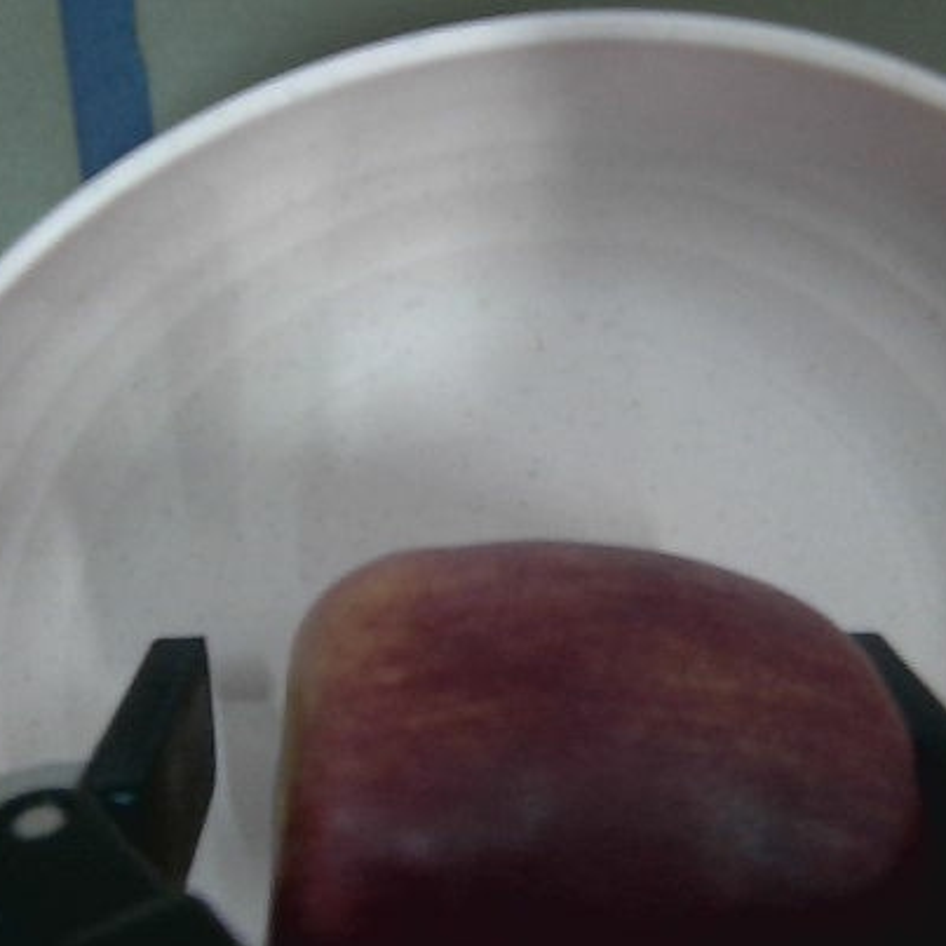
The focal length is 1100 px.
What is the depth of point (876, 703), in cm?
11.1
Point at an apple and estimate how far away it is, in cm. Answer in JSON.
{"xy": [573, 757], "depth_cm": 9.2}
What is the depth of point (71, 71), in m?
0.140
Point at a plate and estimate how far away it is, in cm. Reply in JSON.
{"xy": [735, 294], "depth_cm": 14.8}
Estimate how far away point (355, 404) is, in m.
0.151
